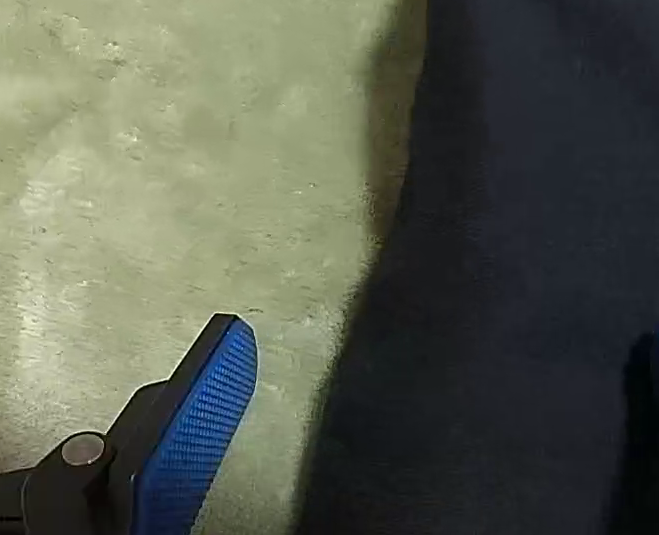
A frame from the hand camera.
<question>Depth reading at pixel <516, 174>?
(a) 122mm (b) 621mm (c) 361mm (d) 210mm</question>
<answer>a</answer>
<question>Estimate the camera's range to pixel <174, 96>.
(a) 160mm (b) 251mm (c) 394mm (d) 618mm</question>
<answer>a</answer>
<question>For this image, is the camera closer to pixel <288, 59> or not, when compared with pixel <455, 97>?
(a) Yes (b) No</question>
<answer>b</answer>
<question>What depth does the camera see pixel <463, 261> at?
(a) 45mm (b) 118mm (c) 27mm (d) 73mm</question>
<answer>b</answer>
